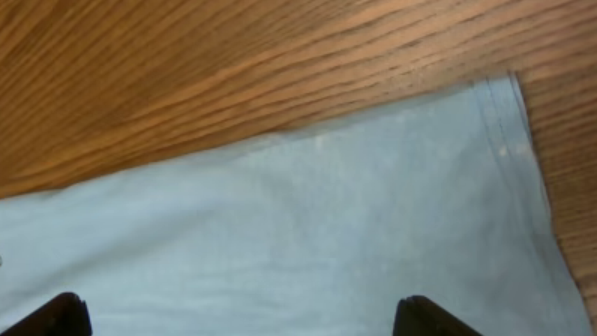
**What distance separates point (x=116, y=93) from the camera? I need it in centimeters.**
Close to 32.9 centimeters.

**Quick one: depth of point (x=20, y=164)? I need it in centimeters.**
It's 37.7 centimeters away.

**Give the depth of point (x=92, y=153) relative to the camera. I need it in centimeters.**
The camera is 34.6 centimeters from point (x=92, y=153).

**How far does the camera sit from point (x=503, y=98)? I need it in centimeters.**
I'd estimate 22.8 centimeters.

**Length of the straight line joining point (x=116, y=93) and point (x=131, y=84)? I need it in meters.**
Close to 0.015 meters.

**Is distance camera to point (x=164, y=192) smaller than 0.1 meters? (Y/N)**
N

